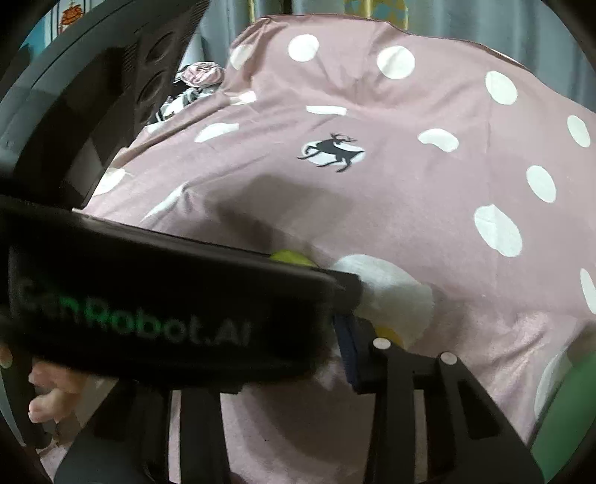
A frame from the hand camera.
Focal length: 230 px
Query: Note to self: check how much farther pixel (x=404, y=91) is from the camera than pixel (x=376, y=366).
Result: Approx. 24 centimetres
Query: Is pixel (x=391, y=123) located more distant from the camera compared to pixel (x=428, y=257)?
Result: Yes
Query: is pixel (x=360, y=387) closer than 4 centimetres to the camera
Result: No
